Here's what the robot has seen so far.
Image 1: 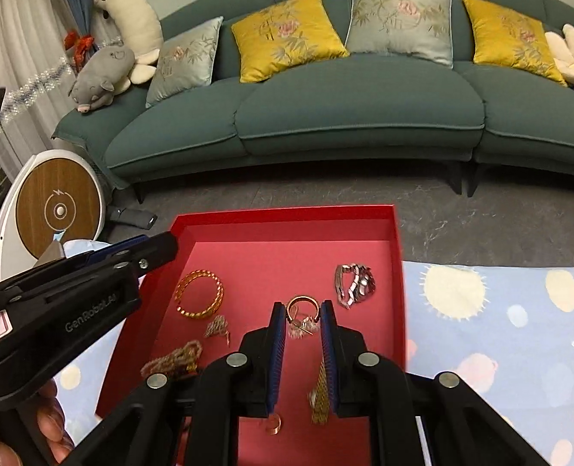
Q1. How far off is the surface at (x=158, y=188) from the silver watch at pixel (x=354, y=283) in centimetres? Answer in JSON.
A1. {"estimate_cm": 135.5}

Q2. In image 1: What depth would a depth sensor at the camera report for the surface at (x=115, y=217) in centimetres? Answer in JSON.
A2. {"estimate_cm": 110.4}

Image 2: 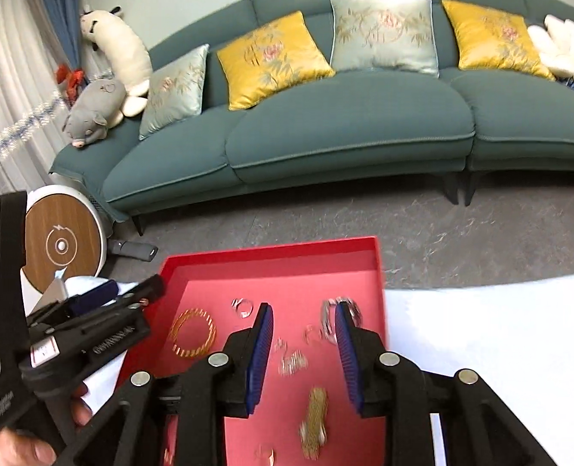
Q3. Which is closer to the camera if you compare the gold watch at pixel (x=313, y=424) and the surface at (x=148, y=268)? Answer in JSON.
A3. {"estimate": "gold watch at pixel (x=313, y=424)"}

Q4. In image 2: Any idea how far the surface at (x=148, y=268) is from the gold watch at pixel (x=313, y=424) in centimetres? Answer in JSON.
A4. {"estimate_cm": 108.6}

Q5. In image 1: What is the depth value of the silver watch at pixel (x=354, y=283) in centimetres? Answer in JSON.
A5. {"estimate_cm": 22.1}

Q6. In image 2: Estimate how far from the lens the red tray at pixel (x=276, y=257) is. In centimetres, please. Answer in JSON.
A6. {"estimate_cm": 26.3}

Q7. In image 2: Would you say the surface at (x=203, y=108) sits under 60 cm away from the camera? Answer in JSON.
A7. {"estimate": false}

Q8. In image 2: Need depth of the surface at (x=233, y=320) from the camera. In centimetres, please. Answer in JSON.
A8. {"estimate_cm": 26.2}

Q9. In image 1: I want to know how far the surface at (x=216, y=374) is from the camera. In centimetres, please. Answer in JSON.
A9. {"estimate_cm": 6.9}

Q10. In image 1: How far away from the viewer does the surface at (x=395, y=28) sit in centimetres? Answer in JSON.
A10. {"estimate_cm": 67.9}

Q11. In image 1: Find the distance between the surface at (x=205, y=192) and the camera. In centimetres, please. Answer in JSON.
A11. {"estimate_cm": 113.3}

